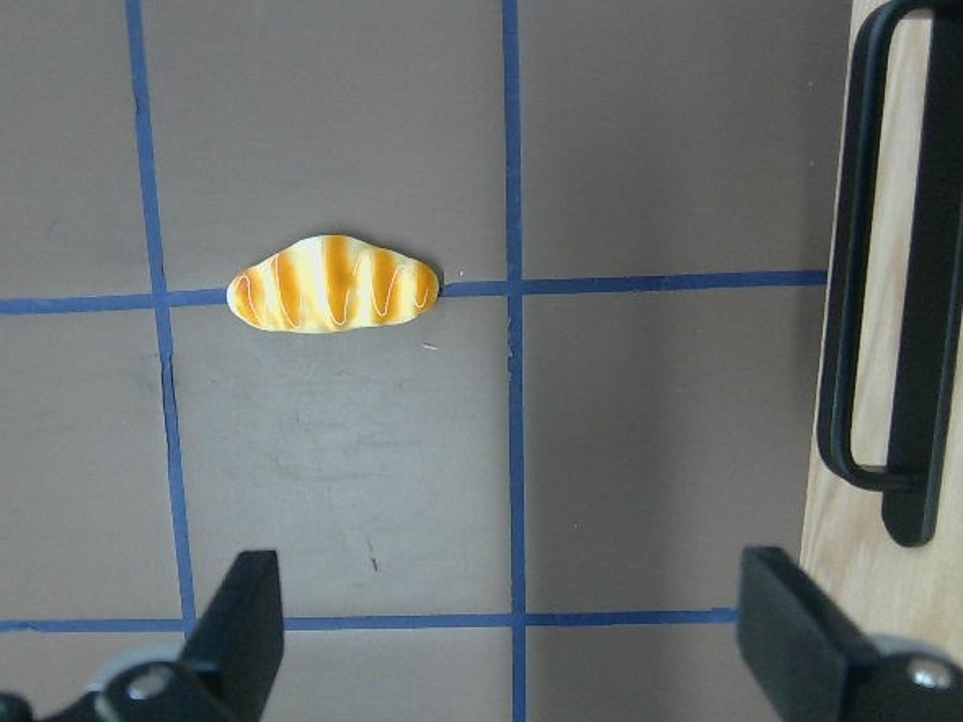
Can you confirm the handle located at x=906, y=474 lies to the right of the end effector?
yes
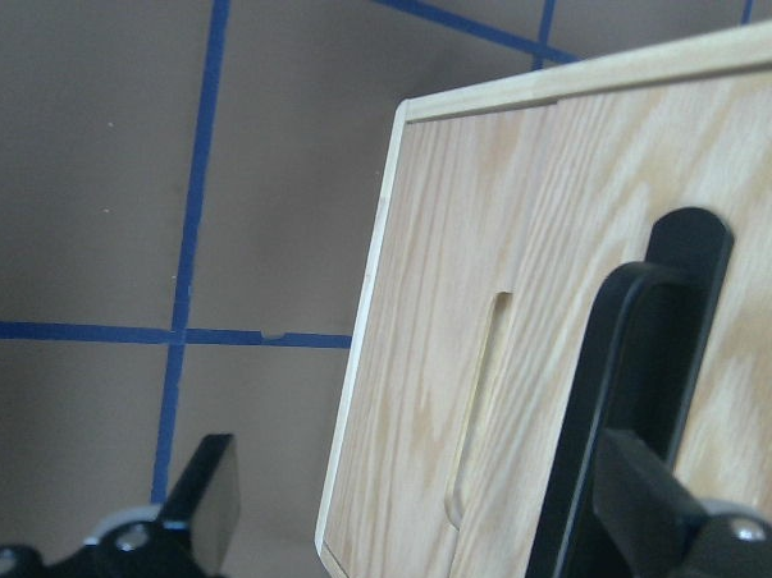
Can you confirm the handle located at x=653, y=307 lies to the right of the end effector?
yes
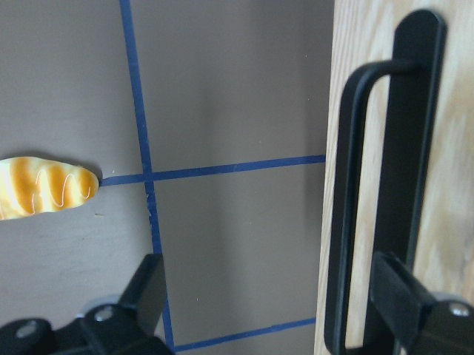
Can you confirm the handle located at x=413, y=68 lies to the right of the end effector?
yes
